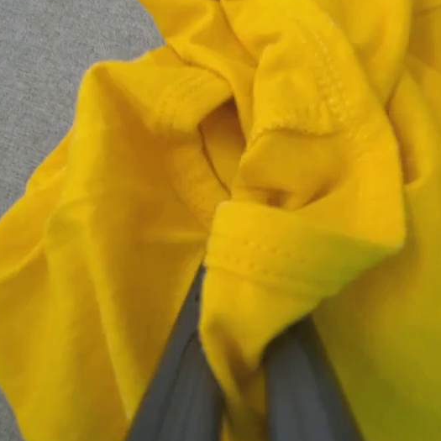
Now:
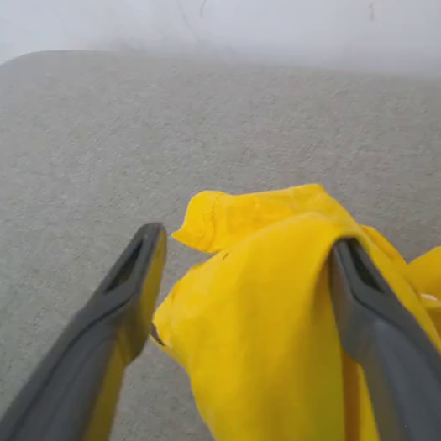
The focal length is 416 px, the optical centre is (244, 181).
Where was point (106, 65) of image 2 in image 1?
out of view
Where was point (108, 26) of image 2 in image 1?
out of view
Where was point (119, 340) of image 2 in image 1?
on the gripper
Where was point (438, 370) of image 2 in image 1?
on the gripper
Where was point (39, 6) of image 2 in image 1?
out of view
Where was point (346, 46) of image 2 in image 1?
out of view
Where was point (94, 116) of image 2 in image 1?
out of view
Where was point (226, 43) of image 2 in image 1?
out of view
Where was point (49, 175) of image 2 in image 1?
out of view
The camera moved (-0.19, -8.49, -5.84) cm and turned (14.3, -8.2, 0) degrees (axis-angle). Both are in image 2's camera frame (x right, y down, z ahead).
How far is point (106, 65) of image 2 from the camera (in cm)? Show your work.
Match in image 1: out of view, so can't triangulate
Depth by eye ≈ 51.9 cm
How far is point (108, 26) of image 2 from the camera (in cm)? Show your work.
Match in image 1: out of view, so can't triangulate
Depth by eye ≈ 67.9 cm
